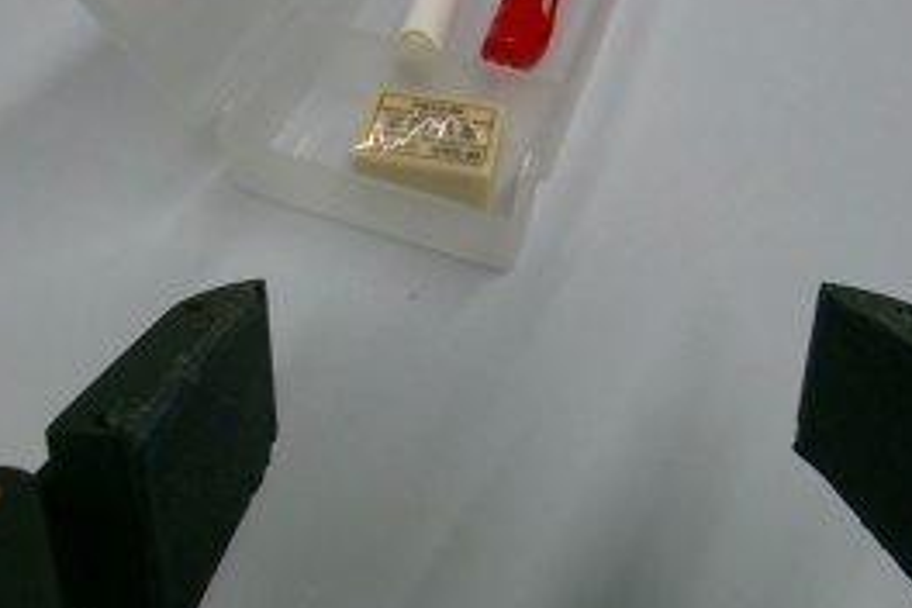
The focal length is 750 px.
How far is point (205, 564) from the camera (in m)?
0.077
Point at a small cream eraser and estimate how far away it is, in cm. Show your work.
Position in the image: (430, 136)
Edge pixels: (360, 130), (496, 157)
Size in pixels = √((496 - 360)² + (157 - 130)²) = 139 px
Real size ≈ 3.3 cm
Depth = focal length · real size / size in pixels = 750 · 3.3 / 139 = 17.8 cm
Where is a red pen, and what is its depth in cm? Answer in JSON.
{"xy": [519, 29], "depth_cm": 19.9}
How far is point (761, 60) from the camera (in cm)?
20.9
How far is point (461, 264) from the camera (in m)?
0.172
